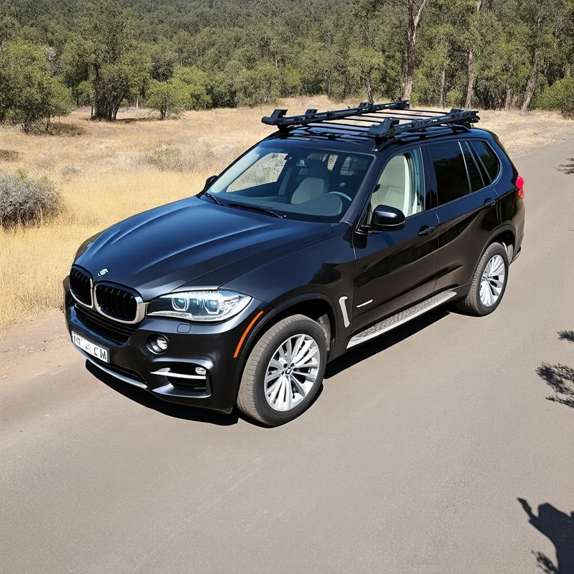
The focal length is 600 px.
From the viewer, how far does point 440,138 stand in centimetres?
534

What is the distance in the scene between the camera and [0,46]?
45000 millimetres

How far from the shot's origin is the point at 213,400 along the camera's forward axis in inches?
144

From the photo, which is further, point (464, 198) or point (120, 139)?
point (120, 139)

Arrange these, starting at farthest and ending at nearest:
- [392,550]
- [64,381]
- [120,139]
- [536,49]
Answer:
[536,49], [120,139], [64,381], [392,550]

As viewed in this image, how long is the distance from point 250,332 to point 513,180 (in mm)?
3891

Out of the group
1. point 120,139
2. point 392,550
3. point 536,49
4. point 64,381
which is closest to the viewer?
point 392,550

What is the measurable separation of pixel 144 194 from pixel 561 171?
10252 mm

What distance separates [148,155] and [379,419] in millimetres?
19245

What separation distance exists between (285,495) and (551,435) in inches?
74.3

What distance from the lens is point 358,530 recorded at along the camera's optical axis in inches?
122

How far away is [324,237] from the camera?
4199 mm

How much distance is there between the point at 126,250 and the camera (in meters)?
4.17

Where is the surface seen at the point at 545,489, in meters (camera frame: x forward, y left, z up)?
(3.45, -1.48, -1.16)

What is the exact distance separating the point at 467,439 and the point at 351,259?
143 cm

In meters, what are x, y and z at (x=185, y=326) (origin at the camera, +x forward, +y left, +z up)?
(3.59, 0.60, -0.24)

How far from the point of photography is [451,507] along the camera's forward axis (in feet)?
10.8

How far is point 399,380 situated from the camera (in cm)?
477

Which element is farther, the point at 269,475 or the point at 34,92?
the point at 34,92

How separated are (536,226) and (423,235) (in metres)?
5.60

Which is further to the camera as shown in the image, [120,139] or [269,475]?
[120,139]

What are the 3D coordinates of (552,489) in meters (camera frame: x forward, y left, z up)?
(3.45, -1.53, -1.16)

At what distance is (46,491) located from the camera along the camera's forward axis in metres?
3.43
